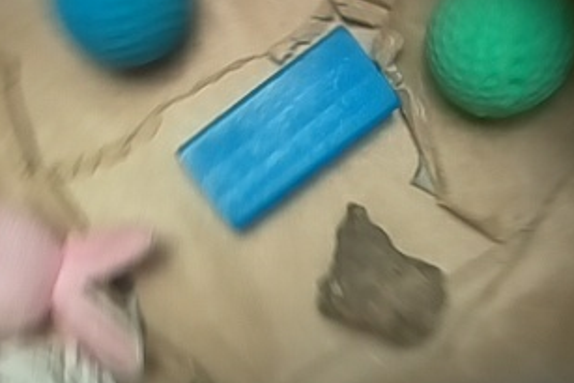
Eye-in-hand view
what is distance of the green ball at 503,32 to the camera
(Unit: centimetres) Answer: about 15.8 centimetres
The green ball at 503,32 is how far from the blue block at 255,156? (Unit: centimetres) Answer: about 7.4 centimetres
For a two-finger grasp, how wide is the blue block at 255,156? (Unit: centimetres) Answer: about 3.0 centimetres
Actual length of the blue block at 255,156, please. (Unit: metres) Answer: about 0.062 metres
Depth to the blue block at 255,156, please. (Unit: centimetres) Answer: about 17.9 centimetres
